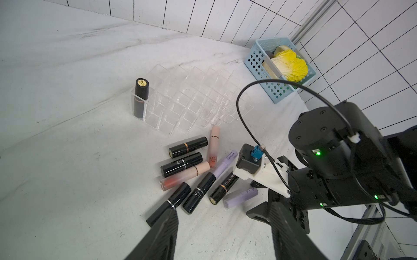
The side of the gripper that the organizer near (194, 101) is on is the left.
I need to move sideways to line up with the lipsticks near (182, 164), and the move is 6 cm to the left.
